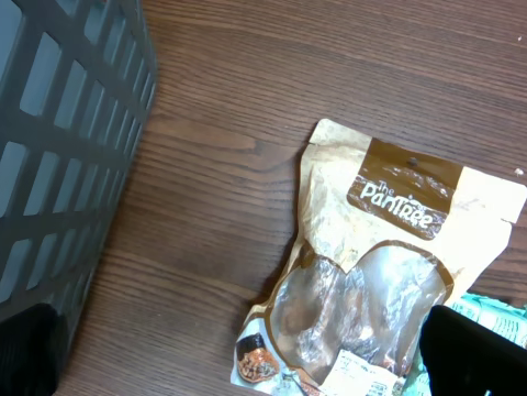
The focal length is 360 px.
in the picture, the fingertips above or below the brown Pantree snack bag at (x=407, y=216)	below
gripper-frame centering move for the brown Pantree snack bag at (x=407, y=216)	right 13.0 centimeters; down 5.4 centimeters
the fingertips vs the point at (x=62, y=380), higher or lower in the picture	higher
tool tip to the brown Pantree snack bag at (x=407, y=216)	21.2 centimeters
